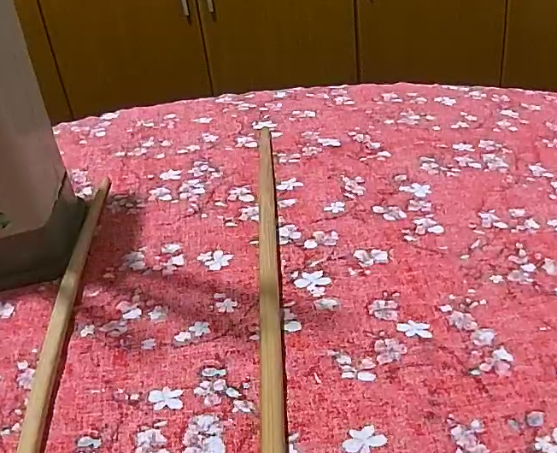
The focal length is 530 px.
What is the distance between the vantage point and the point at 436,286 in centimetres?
17.6

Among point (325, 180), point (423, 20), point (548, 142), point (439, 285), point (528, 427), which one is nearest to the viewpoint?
point (528, 427)

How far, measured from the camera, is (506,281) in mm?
176

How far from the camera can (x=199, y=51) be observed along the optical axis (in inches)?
50.31

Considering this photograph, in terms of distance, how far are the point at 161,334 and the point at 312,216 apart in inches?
3.14

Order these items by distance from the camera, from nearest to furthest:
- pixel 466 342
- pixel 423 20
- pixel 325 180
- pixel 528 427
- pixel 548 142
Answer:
1. pixel 528 427
2. pixel 466 342
3. pixel 325 180
4. pixel 548 142
5. pixel 423 20

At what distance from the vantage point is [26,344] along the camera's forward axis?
17.1cm

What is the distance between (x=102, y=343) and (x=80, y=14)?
123.5 cm

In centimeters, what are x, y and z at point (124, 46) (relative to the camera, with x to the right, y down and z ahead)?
(-37.5, -46.8, 124.1)

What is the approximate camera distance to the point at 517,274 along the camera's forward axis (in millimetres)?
178

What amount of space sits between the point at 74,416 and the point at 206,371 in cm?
4.3

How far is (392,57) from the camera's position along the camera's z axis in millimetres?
1332

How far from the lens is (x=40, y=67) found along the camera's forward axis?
1.235 m

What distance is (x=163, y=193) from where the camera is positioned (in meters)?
0.241

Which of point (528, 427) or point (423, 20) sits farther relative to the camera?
point (423, 20)

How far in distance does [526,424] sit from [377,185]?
128 mm

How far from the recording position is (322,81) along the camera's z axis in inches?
53.66

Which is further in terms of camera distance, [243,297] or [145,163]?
[145,163]

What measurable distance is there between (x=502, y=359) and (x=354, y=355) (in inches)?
1.83

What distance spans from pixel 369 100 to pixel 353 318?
0.180 m

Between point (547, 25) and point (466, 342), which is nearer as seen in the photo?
point (466, 342)

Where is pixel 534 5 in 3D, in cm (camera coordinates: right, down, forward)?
(67.8, -64.6, 124.1)

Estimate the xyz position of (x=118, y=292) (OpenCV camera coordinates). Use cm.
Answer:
(-5.9, 2.3, 18.8)
